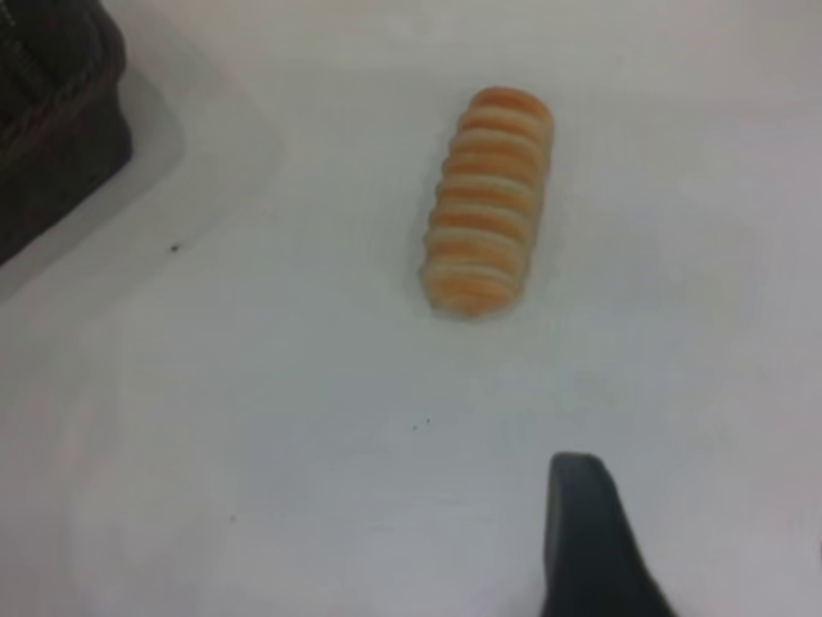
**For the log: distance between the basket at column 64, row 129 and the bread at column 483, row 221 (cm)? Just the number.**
24.8

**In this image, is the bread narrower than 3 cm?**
no

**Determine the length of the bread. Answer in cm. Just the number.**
14.1

